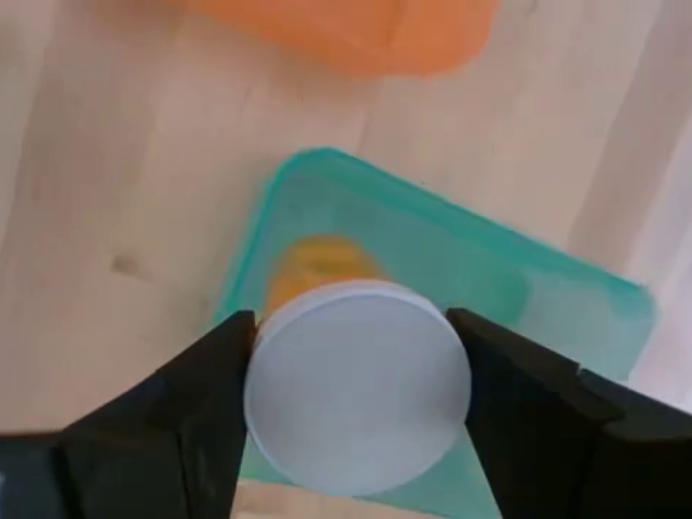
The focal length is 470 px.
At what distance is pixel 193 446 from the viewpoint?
0.06 meters

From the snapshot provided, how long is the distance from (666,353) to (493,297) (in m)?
0.15

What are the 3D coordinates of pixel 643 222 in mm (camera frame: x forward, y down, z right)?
(306, -23, 185)

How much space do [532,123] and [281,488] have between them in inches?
9.71

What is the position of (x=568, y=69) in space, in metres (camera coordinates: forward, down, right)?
(0.268, -0.105, 0.123)

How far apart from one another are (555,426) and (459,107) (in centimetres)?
21.3

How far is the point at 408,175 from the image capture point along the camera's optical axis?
24.8 cm

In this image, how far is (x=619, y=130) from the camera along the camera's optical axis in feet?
0.94

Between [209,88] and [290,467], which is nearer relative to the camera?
[290,467]

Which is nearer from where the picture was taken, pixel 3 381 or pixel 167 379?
pixel 167 379

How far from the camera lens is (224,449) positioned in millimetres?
78

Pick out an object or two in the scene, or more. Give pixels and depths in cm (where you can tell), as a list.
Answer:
- orange bottle [327, 267]
- white-capped medicine bottle [358, 382]: 8.7 cm

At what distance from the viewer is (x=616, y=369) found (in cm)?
32.1

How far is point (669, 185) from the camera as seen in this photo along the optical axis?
0.31 meters

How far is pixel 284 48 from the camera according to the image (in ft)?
0.71

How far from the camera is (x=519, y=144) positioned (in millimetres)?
267

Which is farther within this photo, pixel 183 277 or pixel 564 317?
pixel 564 317

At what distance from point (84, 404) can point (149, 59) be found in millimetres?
164
